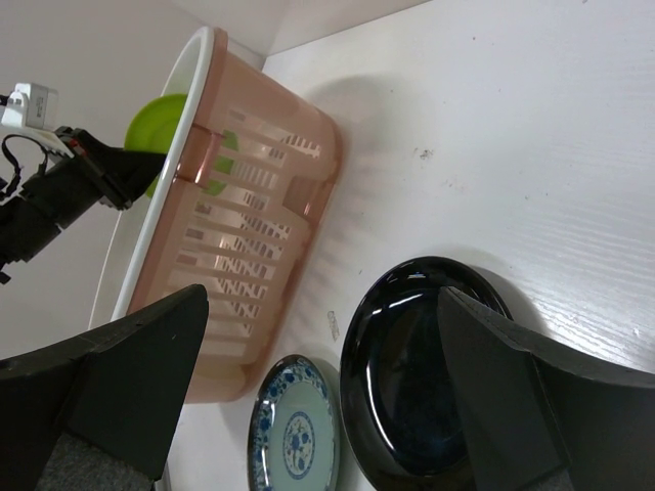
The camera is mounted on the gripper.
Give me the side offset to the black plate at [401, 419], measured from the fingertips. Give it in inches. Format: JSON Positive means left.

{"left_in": -1.9}

